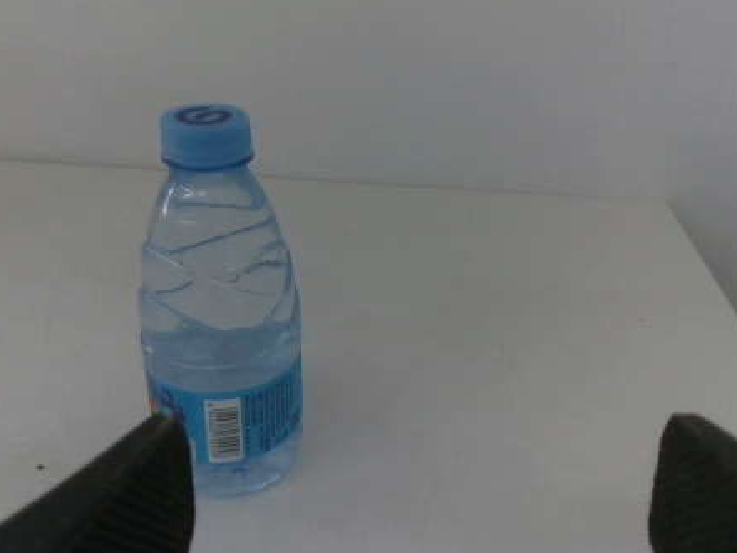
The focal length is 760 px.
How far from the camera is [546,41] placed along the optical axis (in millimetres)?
581

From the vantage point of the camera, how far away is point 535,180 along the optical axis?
644 mm

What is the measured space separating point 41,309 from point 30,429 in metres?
0.11

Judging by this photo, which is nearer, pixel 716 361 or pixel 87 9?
pixel 716 361

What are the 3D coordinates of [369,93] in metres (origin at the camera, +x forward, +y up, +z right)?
(0.614, 0.149, 0.001)

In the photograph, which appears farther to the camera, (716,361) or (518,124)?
(518,124)

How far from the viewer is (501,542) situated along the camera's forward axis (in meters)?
0.33

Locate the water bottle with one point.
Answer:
[220, 305]

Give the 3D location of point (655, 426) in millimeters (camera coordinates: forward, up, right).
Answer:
(398, -79, 151)

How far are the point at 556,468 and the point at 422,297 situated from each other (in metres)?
0.16

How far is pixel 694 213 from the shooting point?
649 mm

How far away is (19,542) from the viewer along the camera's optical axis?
7.9cm

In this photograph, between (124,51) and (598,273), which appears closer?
(598,273)

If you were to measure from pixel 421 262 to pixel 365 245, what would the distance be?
4.4 centimetres

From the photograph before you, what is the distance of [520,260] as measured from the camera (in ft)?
1.79

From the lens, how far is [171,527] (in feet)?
0.35

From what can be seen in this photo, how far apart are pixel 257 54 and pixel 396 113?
12.0 centimetres

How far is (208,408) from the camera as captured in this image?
301 mm
